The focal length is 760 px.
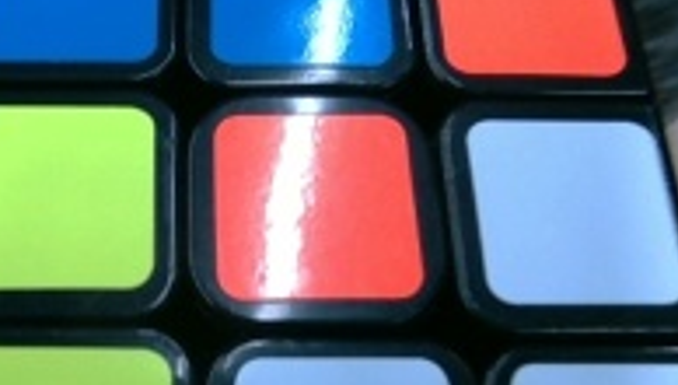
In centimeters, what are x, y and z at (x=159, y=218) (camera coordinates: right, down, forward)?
(-1.7, 0.2, 7.0)

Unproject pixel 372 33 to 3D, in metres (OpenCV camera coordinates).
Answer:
(0.003, -0.016, 0.080)

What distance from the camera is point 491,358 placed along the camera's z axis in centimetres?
7.2

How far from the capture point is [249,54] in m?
0.077

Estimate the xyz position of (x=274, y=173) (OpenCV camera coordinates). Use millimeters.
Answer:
(-6, -2, 72)

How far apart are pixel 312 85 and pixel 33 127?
28 millimetres

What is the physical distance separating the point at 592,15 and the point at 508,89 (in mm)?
13

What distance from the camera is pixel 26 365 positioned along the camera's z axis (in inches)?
2.50

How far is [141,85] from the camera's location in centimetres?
7.5

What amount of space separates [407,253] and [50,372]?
34 mm

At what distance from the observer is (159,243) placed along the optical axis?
0.069 m

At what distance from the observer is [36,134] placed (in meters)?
0.071

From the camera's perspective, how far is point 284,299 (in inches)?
2.67

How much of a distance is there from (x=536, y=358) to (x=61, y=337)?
4.2cm

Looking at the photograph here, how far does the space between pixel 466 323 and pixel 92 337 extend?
3.4 cm

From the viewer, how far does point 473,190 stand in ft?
0.243

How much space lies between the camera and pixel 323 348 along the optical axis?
67 mm
